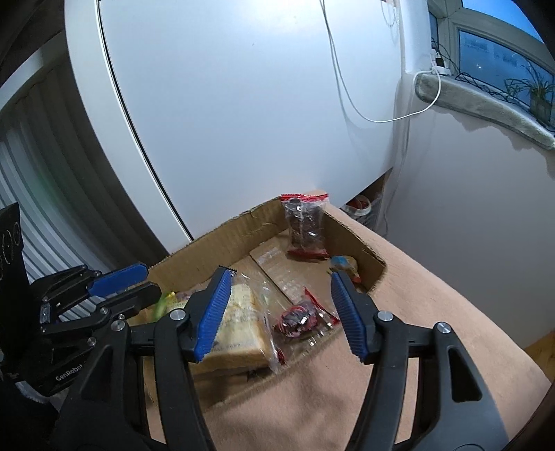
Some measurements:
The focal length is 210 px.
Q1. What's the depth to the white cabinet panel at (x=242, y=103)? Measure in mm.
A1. 244 mm

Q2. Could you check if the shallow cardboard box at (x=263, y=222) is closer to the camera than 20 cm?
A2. no

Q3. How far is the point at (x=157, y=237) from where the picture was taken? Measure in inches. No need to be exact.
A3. 10 in

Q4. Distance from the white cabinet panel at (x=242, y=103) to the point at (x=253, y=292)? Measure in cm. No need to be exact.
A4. 22 cm

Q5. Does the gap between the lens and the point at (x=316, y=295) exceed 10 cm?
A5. yes

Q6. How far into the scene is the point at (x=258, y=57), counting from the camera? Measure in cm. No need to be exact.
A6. 22 cm

